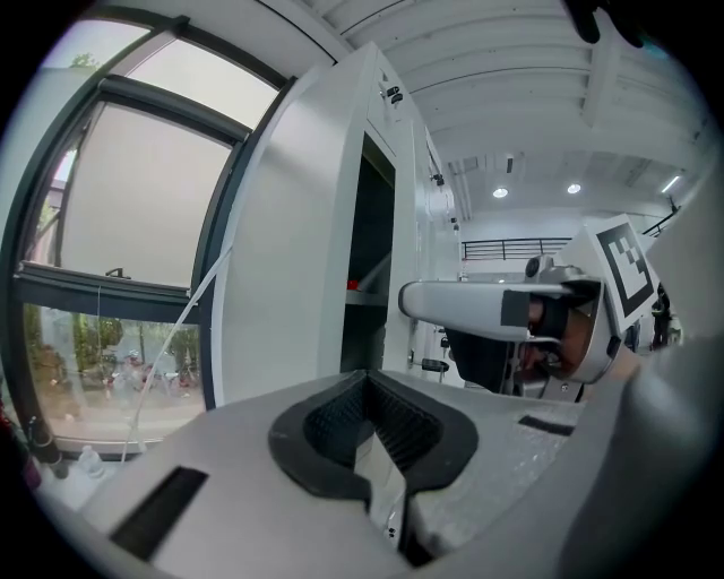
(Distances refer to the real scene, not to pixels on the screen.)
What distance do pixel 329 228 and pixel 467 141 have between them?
1.972 metres

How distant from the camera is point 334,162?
153mm

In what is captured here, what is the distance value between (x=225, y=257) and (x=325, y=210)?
1.337 feet

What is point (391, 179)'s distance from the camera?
271mm

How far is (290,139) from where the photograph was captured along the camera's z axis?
26.2 centimetres

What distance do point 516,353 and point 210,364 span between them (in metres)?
0.864

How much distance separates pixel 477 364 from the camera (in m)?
0.111

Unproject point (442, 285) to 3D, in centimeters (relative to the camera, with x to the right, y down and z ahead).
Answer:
(4.8, -0.1, 9.7)

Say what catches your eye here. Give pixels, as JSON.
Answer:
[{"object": "open locker", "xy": [368, 244]}]

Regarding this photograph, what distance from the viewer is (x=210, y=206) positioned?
0.546 meters

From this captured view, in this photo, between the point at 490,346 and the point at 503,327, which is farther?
the point at 490,346

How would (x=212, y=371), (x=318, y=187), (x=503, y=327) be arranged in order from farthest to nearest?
(x=212, y=371), (x=318, y=187), (x=503, y=327)

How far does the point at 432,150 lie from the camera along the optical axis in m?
0.502

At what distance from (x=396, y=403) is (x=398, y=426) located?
15mm

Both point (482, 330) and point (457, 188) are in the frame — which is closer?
point (482, 330)

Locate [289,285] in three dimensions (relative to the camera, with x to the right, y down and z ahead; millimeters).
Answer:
(-78, -2, 172)

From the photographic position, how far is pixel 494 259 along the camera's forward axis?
5.441 m

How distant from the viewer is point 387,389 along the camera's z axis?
8.4 cm
